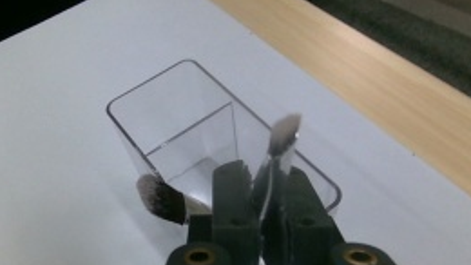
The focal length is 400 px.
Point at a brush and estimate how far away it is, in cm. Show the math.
Position in the image: (169, 204)
Edges: (161, 217), (177, 190)
Span in the image = √((177 - 161)² + (217 - 190)²) = 31 px
Physical span ≈ 1.4 cm
Distance from the camera = focal length × physical span / span in the image = 400 × 1.4 / 31 = 18.1 cm
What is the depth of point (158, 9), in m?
0.438
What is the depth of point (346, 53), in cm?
39.9
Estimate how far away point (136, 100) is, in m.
0.233
